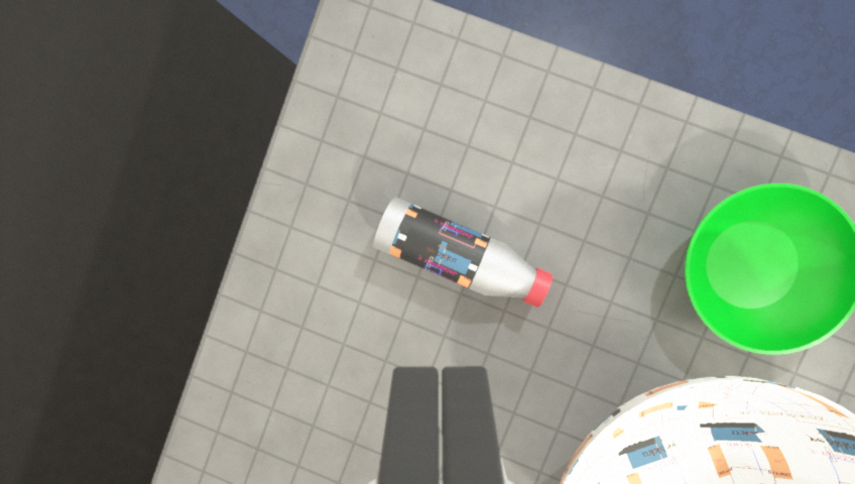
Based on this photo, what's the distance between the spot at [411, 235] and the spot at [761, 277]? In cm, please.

29.0

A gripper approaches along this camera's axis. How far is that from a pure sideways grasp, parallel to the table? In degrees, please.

84

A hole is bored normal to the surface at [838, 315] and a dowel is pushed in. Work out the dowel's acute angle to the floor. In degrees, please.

19

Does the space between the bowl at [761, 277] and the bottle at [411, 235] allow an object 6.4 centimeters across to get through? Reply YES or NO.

YES.

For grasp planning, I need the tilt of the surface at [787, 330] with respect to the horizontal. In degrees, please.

51

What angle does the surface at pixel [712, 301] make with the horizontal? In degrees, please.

42

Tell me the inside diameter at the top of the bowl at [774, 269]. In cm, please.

12.5

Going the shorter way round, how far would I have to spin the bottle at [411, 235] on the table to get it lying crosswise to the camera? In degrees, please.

23

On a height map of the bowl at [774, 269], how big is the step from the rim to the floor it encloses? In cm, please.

3.5

